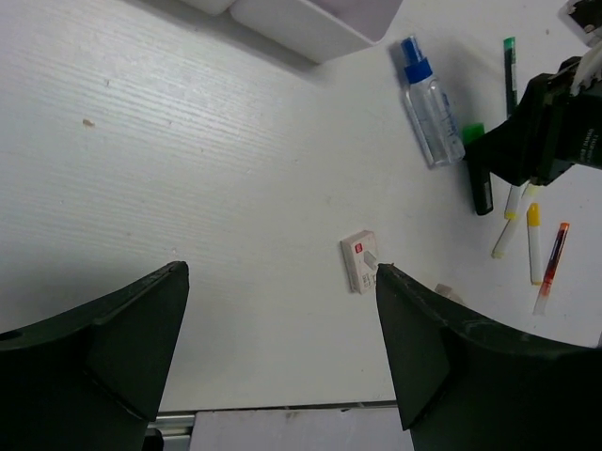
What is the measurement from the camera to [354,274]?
0.356 meters

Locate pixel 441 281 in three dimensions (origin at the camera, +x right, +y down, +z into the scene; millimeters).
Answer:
(174, 62, 434)

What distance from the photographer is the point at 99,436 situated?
0.084 m

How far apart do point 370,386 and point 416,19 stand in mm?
384

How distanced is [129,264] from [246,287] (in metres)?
0.096

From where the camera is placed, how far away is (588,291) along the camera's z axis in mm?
613

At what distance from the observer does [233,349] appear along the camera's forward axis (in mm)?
320

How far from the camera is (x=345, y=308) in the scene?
37.1cm

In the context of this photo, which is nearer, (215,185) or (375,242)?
(215,185)

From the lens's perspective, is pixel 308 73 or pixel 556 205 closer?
pixel 308 73

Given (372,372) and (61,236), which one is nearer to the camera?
(61,236)

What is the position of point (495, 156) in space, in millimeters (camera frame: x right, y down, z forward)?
(207, -75, 377)

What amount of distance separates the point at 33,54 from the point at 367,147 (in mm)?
265

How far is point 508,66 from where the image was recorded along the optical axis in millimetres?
427

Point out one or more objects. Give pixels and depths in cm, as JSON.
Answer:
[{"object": "red pen", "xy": [552, 256], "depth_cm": 53.9}, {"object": "white eraser", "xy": [357, 260], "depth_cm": 35.0}]

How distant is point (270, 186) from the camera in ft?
1.023

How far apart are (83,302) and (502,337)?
0.268m

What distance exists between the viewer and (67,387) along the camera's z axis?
7.1cm
